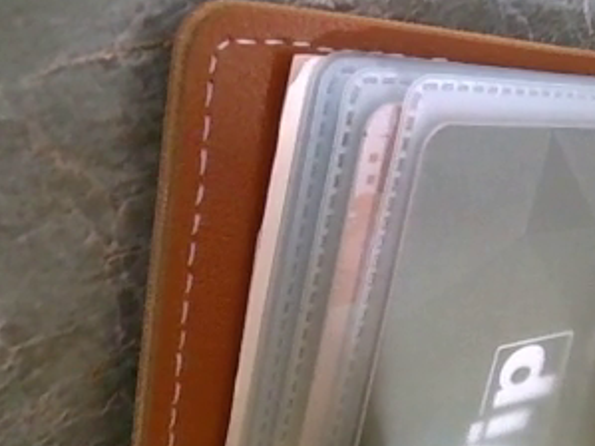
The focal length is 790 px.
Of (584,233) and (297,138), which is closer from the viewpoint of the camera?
(297,138)

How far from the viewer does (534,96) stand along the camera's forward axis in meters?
0.087

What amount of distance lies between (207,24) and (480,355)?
54 mm

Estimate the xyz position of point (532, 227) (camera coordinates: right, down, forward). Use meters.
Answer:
(0.029, 0.001, 0.093)

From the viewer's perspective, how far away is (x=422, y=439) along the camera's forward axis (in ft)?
0.315

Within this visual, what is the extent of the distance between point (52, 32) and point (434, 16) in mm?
42

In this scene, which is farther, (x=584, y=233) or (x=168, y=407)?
(x=584, y=233)

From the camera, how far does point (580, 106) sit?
92 millimetres

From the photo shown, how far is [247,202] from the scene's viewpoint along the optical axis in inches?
2.97

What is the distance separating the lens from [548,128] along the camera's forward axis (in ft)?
0.293

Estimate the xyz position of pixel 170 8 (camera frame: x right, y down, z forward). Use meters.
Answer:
(-0.011, -0.019, 0.071)

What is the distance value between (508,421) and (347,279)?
4.0cm

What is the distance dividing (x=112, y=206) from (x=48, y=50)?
0.016 metres

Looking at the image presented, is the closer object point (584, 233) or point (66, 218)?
point (66, 218)

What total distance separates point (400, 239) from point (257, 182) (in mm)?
17

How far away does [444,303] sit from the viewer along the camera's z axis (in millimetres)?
89

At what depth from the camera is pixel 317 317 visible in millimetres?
82

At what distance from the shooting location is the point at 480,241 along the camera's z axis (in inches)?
3.51

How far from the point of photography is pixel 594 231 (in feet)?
0.333

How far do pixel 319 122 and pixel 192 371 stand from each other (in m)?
0.028

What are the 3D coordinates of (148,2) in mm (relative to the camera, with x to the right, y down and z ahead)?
(-13, -19, 70)
